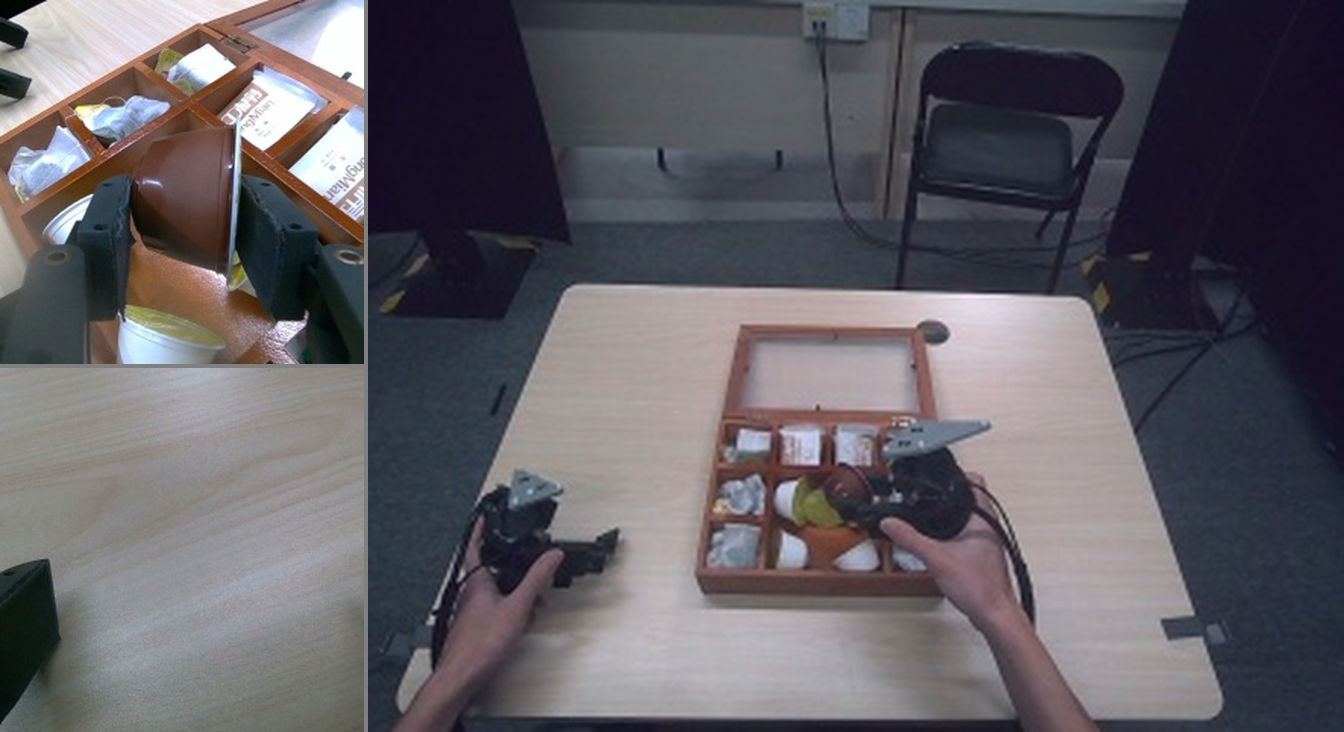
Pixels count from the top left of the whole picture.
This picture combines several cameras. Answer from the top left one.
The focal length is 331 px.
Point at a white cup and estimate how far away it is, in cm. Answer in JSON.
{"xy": [169, 342], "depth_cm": 13.3}
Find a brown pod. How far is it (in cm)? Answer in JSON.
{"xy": [187, 197], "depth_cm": 9.0}
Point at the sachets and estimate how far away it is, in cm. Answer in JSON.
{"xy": [358, 172], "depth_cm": 17.3}
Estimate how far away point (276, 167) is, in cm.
17.1
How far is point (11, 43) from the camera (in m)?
0.379
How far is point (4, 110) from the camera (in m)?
0.323
